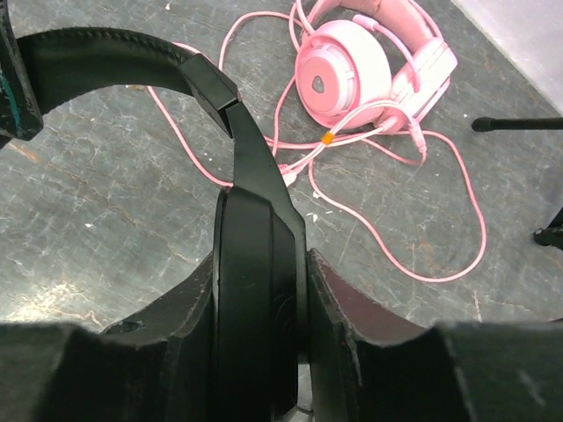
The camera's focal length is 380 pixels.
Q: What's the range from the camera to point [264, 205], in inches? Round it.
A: 5 inches.
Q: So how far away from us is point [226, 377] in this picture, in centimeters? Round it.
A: 9 centimeters.
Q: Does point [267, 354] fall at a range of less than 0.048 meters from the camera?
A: No.
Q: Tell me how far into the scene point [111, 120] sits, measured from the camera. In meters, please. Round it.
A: 0.37 meters.
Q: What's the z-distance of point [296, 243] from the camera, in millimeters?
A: 124 millimeters.
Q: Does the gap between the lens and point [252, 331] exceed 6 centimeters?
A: Yes.
